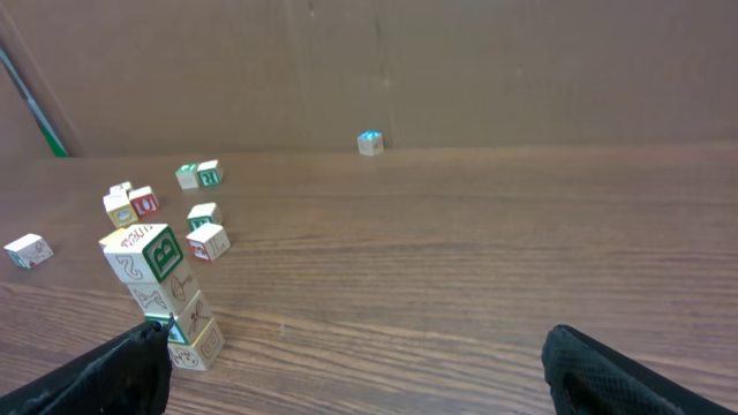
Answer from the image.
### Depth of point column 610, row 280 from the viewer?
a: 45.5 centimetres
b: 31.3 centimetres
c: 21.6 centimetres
b

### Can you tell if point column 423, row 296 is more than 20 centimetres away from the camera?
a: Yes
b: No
a

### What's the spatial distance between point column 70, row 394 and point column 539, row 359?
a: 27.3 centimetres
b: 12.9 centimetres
a

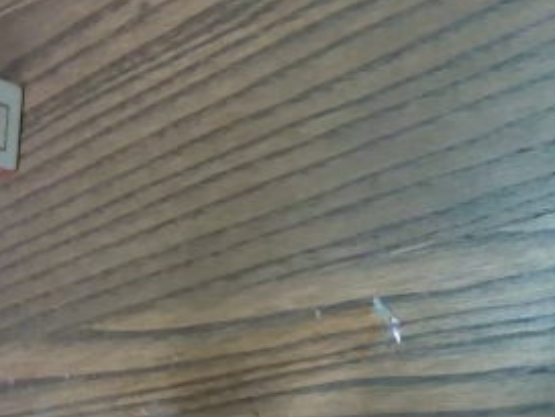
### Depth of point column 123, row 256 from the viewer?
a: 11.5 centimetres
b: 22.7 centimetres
b

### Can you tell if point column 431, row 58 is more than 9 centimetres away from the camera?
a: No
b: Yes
b

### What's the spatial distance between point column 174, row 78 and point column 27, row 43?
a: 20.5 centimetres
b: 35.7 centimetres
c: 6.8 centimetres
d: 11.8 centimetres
c

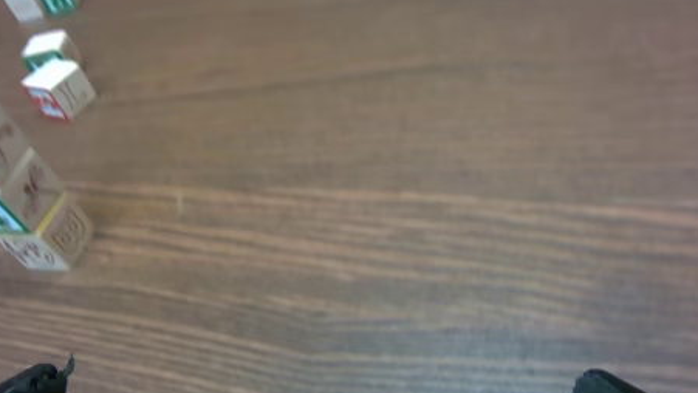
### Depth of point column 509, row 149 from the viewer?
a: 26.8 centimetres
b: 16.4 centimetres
a

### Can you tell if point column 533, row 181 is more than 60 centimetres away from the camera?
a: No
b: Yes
a

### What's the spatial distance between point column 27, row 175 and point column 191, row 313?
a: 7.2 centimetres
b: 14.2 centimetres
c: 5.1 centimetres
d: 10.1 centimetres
d

